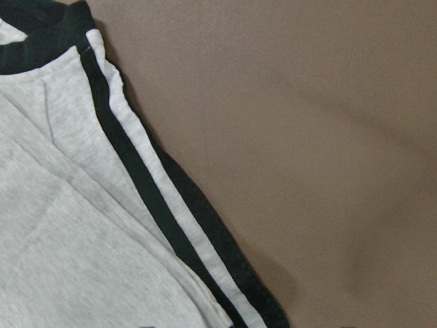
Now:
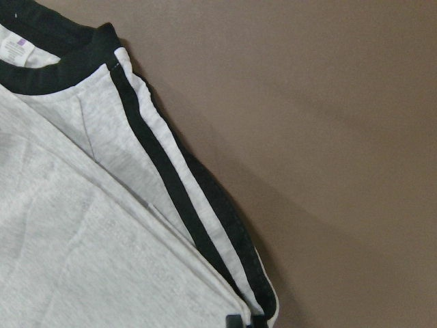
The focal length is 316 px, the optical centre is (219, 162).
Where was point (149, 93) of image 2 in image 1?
[122, 84]
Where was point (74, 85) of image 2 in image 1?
[40, 67]
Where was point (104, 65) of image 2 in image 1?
[74, 47]
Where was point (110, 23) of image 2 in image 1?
[85, 1]
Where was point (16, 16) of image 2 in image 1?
out of view
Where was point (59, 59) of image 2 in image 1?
[26, 36]
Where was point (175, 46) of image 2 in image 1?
[157, 33]
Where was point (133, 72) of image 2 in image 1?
[106, 58]
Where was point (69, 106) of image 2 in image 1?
[33, 90]
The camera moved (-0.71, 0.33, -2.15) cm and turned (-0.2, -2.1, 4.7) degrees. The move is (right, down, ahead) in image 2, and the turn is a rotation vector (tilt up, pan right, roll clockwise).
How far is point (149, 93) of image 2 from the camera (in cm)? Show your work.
Same point in image 1: (122, 84)
Lens distortion: small
Without the rotation = (122, 84) rotated by (0.2, 2.1, -4.7) degrees = (128, 91)
Disparity in x = 128 − 149 = -21 px
Pixels from centre = 128 − 219 = -91 px
Depth = (focal length × move right − pixels from centre × move ahead) / disparity = (316 × (-0.71) − (-91) × (-2.15)) / (-21) = (-224.36 − 195.65) / (-21) = -420.01 / (-21) = 20.0 cm
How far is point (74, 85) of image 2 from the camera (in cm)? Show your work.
Same point in image 1: (40, 67)
Lens distortion: small
Without the rotation = (40, 67) rotated by (0.2, 2.1, -4.7) degrees = (48, 82)
Disparity in x = 48 − 74 = -26 px
Pixels from centre = 48 − 219 = -171 px
Depth = (focal length × move right − pixels from centre × move ahead) / disparity = (316 × (-0.71) − (-171) × (-2.15)) / (-26) = (-224.36 − 367.65) / (-26) = -592.01 / (-26) = 22.8 cm
